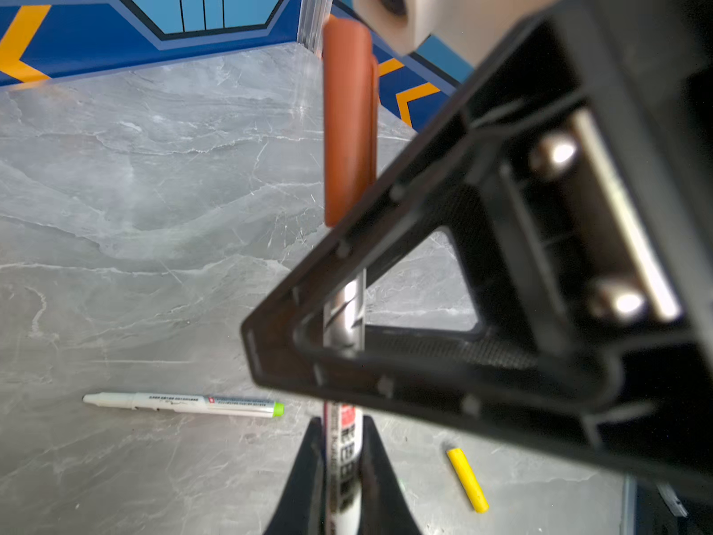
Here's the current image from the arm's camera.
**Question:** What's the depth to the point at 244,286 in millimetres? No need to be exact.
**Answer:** 272mm

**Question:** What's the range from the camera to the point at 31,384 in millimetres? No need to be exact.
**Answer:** 186mm

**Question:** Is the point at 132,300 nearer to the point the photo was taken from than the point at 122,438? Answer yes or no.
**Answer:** no

